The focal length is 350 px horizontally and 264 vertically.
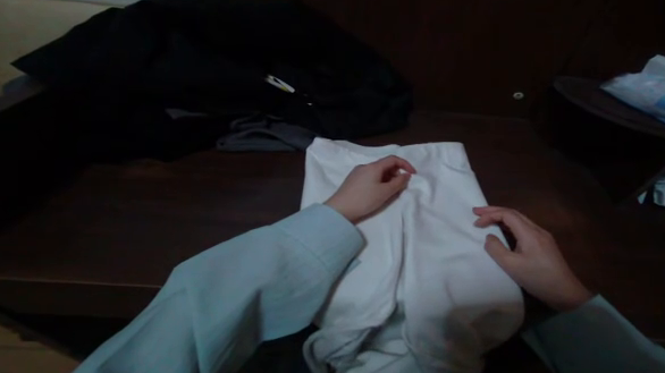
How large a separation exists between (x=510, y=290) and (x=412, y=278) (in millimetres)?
96

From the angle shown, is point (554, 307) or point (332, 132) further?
point (332, 132)

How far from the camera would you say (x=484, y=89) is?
22.34 inches

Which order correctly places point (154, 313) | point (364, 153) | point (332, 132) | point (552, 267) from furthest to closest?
1. point (332, 132)
2. point (364, 153)
3. point (552, 267)
4. point (154, 313)

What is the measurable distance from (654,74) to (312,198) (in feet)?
1.782

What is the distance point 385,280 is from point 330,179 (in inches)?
6.89

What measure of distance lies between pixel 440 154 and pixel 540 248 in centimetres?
21.4

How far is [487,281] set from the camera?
0.350 metres

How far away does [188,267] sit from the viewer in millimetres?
324

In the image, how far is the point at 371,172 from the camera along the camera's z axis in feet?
1.308

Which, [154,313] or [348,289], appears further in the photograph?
[348,289]

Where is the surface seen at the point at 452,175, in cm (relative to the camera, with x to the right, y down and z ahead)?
(16.4, -2.0, 46.4)

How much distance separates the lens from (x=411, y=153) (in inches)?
18.61

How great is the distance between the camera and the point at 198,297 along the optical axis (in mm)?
299

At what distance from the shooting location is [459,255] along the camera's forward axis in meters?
0.369

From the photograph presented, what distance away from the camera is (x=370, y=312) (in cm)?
34.3

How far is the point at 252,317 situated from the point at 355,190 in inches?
6.66

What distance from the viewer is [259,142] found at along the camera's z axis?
0.514 m

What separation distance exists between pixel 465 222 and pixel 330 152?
8.09 inches

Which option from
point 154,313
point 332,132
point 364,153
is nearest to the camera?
point 154,313

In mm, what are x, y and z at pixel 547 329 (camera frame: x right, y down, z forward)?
(195, 169, 330)

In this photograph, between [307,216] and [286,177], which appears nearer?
[307,216]

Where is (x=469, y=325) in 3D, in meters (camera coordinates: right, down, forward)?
(0.124, 0.160, 0.334)
